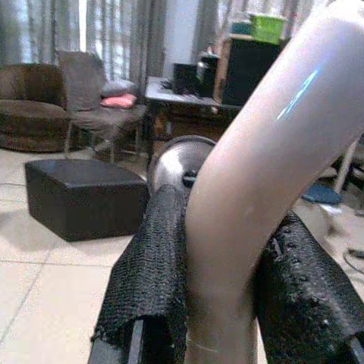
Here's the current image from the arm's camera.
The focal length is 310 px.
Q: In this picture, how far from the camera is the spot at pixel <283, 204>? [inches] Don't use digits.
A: Three inches.
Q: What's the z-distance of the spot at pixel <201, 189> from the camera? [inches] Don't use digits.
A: Three inches.
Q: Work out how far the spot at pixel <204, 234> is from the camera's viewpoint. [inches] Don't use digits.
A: Three inches.
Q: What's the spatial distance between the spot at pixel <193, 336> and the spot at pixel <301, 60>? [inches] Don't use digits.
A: Three inches.
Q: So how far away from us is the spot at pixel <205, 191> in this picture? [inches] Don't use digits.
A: Three inches.
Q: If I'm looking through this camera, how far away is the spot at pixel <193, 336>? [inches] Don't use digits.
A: Three inches.
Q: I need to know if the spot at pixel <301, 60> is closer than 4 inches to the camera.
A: Yes.
